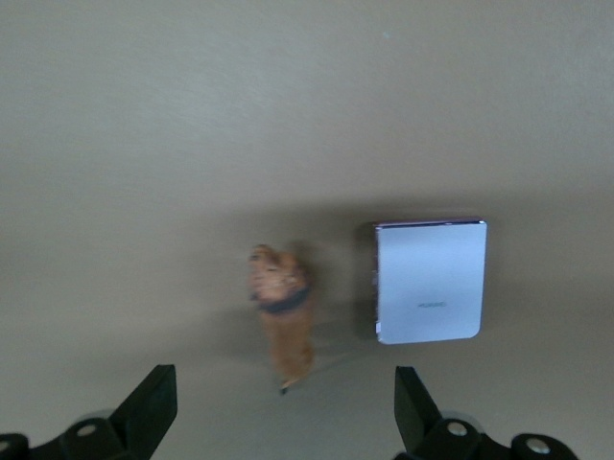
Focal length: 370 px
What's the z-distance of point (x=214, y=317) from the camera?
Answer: 278 millimetres
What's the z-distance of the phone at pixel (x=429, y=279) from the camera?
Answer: 260 millimetres
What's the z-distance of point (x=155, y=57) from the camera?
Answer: 236 millimetres
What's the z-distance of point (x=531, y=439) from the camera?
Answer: 98 millimetres
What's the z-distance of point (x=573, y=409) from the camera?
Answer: 301 millimetres
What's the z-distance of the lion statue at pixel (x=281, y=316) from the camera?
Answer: 223 millimetres
